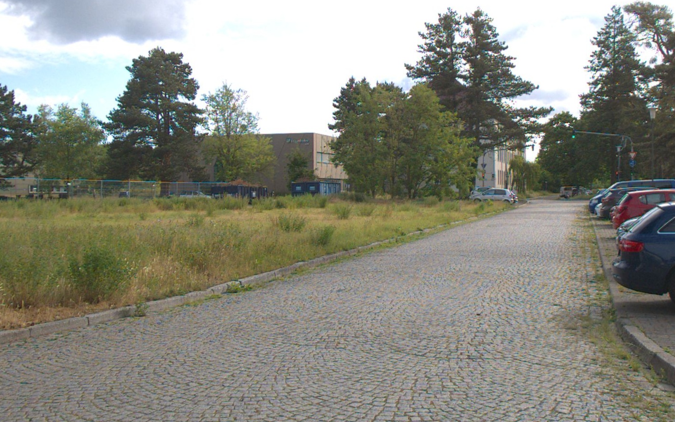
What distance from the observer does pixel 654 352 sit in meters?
7.39

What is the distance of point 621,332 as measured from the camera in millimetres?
8735

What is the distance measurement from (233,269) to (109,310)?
400 cm

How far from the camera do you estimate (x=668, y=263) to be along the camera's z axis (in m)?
9.80

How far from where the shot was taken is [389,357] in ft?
23.7

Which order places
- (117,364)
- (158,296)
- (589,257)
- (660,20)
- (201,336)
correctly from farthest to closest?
(660,20), (589,257), (158,296), (201,336), (117,364)

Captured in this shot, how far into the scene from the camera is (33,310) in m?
9.77

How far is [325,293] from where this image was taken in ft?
39.3

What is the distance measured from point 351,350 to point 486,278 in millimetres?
6531

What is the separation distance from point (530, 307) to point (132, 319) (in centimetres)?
530

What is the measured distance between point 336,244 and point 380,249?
7.85 ft

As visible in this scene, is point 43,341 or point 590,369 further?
point 43,341

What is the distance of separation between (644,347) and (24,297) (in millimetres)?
7350

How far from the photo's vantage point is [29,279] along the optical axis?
9.96m

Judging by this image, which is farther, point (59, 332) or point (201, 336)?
point (59, 332)

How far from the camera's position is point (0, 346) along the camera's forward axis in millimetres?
8371

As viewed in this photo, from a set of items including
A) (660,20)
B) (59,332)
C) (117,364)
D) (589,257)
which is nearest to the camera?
(117,364)

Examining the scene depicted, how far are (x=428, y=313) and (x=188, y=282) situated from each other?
4226 mm

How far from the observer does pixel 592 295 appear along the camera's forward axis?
12.0m

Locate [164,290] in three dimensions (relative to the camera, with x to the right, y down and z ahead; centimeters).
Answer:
(-256, 111, 1151)

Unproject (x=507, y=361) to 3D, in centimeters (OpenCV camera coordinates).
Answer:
(156, 131, 709)

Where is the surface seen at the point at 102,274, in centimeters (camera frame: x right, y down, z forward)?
(-318, 82, 1057)

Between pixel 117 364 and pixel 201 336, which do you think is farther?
pixel 201 336
